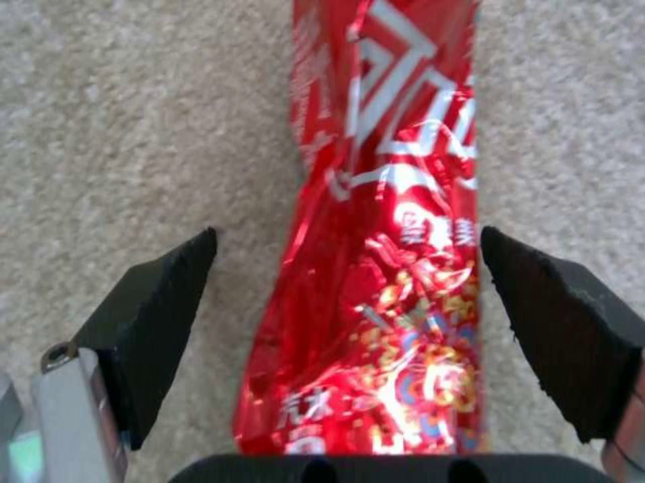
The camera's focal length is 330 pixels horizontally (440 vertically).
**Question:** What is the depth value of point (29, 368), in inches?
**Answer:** 4.5

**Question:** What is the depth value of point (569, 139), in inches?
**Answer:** 5.3

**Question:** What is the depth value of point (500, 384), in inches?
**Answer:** 5.1

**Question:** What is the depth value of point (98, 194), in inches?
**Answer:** 4.6

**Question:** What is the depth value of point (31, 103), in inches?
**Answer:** 4.6

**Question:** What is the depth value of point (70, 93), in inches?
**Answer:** 4.6

